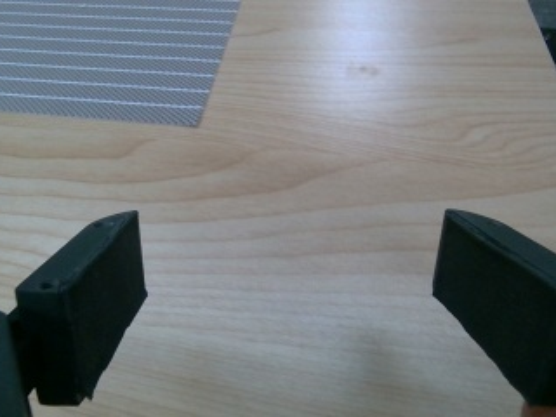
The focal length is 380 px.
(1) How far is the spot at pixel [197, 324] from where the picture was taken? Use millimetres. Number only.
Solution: 131
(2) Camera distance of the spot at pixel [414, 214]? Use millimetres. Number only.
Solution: 155
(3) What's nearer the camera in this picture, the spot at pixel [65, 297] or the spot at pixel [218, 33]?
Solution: spot at pixel [65, 297]
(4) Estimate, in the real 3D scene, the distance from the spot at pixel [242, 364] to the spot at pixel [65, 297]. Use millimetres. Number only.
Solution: 76
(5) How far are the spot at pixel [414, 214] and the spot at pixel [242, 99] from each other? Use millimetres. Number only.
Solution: 100
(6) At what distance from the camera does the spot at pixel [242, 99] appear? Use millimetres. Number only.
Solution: 191
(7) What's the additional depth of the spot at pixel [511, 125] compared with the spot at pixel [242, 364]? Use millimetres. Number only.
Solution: 57
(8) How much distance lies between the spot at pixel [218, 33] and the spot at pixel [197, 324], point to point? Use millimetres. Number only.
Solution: 171
